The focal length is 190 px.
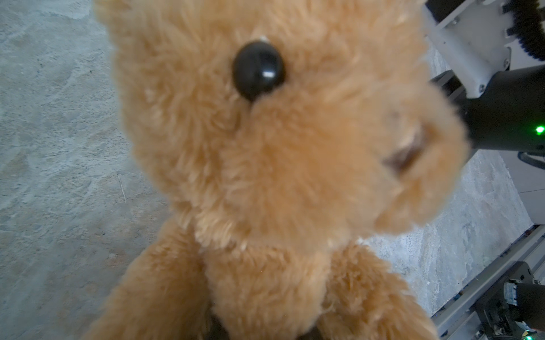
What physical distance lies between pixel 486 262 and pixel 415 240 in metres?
0.19

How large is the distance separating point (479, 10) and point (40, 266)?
0.35 metres

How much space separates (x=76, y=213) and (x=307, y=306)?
0.610 ft

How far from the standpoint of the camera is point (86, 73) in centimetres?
17.8

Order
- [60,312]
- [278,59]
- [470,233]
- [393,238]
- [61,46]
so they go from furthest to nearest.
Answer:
[470,233], [393,238], [61,46], [60,312], [278,59]

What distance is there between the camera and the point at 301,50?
0.05 m

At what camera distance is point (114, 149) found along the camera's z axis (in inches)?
6.73

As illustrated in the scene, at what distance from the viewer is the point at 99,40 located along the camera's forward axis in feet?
0.62

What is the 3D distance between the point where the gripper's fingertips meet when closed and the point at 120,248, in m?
0.13

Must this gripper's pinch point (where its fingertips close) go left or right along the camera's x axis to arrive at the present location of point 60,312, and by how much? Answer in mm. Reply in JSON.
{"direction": "left", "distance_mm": 142}

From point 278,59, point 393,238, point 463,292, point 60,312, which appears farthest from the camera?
point 463,292

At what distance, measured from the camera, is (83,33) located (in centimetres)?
18.6

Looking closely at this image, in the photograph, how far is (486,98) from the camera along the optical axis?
0.470 feet

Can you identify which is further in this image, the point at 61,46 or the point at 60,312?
the point at 61,46

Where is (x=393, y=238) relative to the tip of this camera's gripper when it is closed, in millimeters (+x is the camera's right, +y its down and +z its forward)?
(188, 27, 178)

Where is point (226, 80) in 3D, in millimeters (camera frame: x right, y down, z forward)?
(-10, -26, 53)

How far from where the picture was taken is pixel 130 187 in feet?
0.55

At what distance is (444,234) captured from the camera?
319mm

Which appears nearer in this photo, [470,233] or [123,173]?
[123,173]

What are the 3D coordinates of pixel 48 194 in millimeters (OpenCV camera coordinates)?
(-166, 9, 147)

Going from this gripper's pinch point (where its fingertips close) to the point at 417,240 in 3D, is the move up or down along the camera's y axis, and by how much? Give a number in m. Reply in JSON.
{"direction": "down", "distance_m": 0.034}

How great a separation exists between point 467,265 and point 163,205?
0.47m

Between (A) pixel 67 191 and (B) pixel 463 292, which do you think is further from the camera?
(B) pixel 463 292

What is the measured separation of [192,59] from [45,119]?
0.633 feet

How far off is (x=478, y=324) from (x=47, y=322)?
1.703 feet

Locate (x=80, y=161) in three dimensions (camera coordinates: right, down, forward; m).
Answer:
(-0.153, -0.016, 0.160)

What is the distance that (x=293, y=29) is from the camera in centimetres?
4.9
